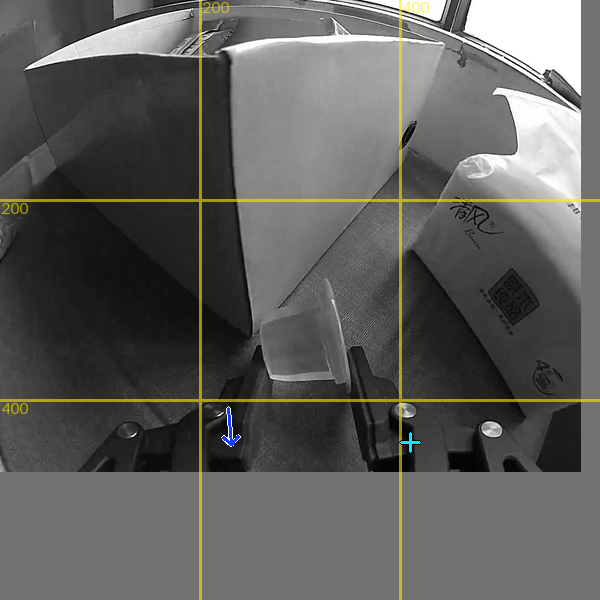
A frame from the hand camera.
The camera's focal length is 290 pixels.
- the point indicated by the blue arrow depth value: 0.062m
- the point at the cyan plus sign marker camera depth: 0.055m
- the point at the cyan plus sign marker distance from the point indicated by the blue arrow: 0.048m
